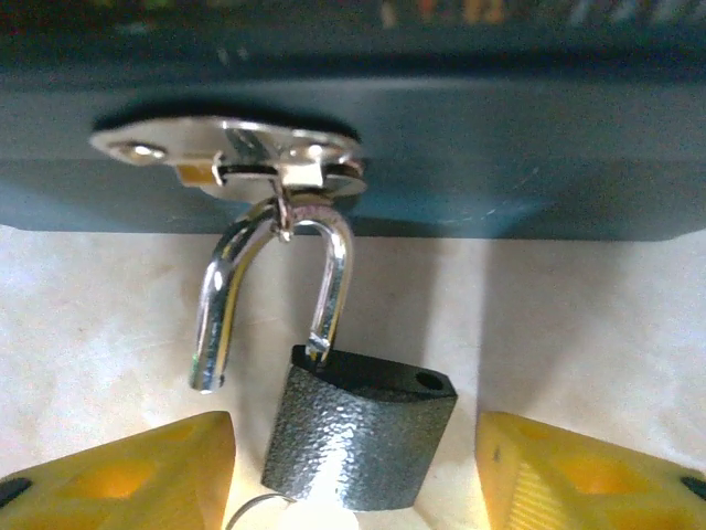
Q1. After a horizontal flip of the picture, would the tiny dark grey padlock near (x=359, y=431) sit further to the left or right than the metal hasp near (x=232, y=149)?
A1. Left

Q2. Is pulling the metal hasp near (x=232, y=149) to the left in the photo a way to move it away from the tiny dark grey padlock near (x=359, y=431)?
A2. Yes

